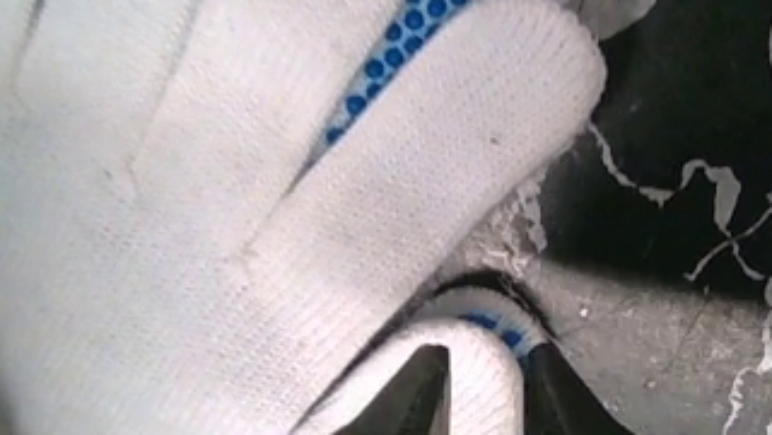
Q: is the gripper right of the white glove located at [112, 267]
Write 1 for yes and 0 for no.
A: 1
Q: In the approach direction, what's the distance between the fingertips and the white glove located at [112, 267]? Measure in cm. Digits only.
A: 3.1
